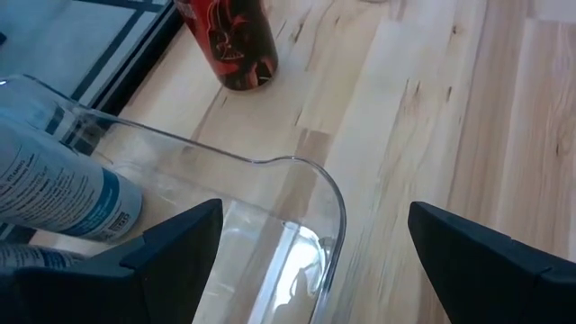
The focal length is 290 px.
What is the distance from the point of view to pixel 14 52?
70.27 inches

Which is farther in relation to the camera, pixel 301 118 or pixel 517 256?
pixel 301 118

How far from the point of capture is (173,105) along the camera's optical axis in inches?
11.83

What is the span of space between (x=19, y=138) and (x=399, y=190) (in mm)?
243

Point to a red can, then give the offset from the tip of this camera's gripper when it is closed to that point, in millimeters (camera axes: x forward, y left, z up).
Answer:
(229, 40), offset (122, 59, 118)

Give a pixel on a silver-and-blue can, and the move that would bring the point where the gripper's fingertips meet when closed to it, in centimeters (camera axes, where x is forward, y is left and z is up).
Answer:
[54, 194], offset (6.2, 15.1, 0.1)

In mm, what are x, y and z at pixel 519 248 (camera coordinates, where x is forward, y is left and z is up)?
(69, -55, -20)

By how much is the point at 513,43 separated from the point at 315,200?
9.29 inches

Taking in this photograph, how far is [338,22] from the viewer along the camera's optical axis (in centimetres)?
31.4

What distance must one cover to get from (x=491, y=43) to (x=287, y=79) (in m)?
0.196

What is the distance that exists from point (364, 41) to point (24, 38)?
2.428 m

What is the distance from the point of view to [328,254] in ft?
0.710

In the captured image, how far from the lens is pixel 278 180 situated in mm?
247

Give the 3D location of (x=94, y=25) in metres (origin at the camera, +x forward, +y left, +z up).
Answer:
(1.770, 1.203, 0.855)

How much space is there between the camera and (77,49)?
5.605 feet

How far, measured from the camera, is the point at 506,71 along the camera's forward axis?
0.256 m

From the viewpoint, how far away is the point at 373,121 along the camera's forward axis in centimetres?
25.7

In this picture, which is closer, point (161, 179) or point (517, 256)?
point (517, 256)

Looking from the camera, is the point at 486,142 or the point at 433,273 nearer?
the point at 433,273
